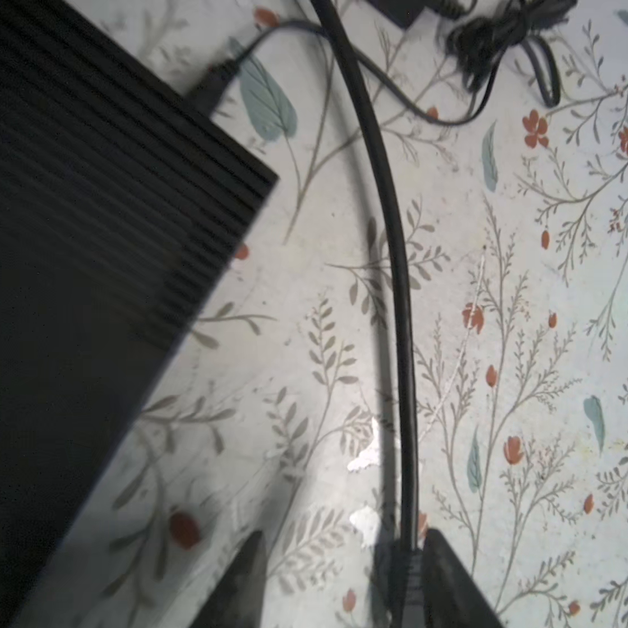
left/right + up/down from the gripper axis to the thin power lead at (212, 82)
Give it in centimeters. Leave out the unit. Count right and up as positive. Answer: [-3.5, 10.0]
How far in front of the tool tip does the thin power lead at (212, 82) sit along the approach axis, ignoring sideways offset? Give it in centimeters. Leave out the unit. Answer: 6.3
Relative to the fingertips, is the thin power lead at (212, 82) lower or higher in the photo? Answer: higher
